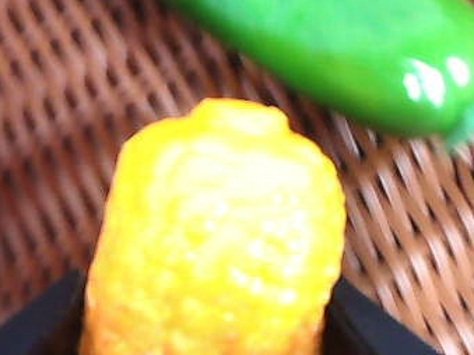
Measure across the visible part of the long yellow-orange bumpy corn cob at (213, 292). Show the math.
Physical span ≈ 3.6 cm
Edges: (89, 273), (324, 310)
Apparent span = √((324 − 89)² + (310 − 273)²) = 238 px
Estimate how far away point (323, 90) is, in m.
0.125
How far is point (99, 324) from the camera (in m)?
0.092
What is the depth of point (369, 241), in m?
0.149
